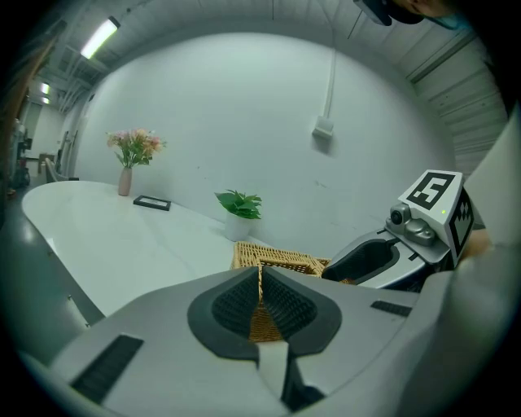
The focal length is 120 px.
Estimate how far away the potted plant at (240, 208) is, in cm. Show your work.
Real size ≈ 15.8 cm
Edges: (237, 192), (247, 234)
Size in the image = √((247 − 237)² + (234 − 192)²) = 43 px
Distance = focal length × real size / size in the image = 120 × 15.8 / 43 = 44.1 cm
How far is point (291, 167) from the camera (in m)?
0.559
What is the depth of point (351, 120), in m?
0.533
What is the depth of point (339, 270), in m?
0.129
